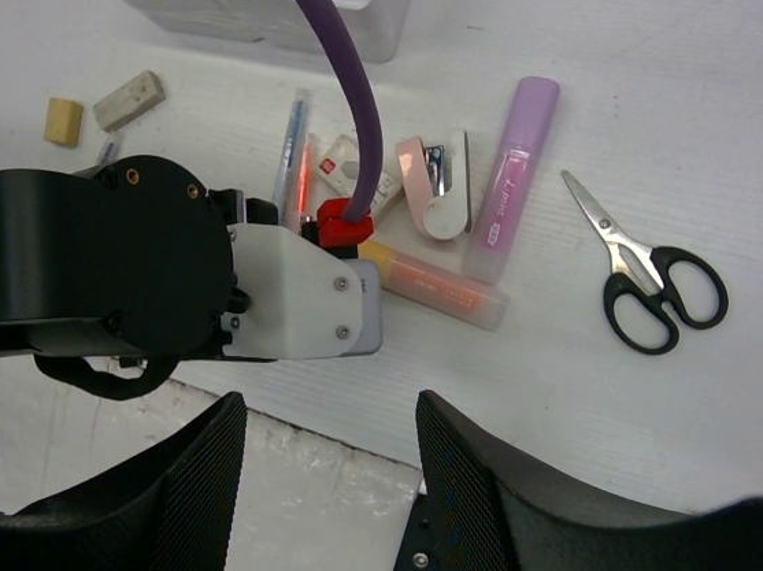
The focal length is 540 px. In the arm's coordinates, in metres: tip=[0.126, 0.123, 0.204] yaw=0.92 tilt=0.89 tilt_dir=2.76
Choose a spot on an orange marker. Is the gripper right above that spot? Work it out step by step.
Orange marker: at (434, 285)
Spot straight below the gripper: (434, 346)
Error right in the picture ≈ 0.003 m
Error up in the picture ≈ 0.037 m
Picture right, in the arm's axes = (cos(yaw), sin(yaw)) = (cos(0.92), sin(0.92)) = (0.606, 0.796)
Picture up, in the arm's axes = (-sin(yaw), cos(yaw)) = (-0.796, 0.606)
Move = error right × picture right + error up × picture up = 0.003 × (0.606, 0.796) + 0.037 × (-0.796, 0.606) = (-0.028, 0.025) m
Goal = tip + move = (0.126, 0.123) + (-0.028, 0.025) = (0.098, 0.148) m
Length of the move = √((-0.028)² + 0.025²) = 0.038 m
Lined up (within 0.02 m)? 0.038 ≥ 0.02, so no
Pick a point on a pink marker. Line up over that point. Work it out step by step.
Pink marker: at (510, 182)
Spot straight below the gripper: (434, 346)
Error right in the picture ≈ 0.046 m
Error up in the picture ≈ 0.095 m
Picture right, in the arm's axes = (cos(yaw), sin(yaw)) = (cos(0.92), sin(0.92)) = (0.606, 0.796)
Picture up, in the arm's axes = (-sin(yaw), cos(yaw)) = (-0.796, 0.606)
Move = error right × picture right + error up × picture up = 0.046 × (0.606, 0.796) + 0.095 × (-0.796, 0.606) = (-0.048, 0.094) m
Goal = tip + move = (0.126, 0.123) + (-0.048, 0.094) = (0.078, 0.217) m
Length of the move = √((-0.048)² + 0.094²) = 0.106 m
Already lined up (within 0.02 m)? 0.106 ≥ 0.02, so no
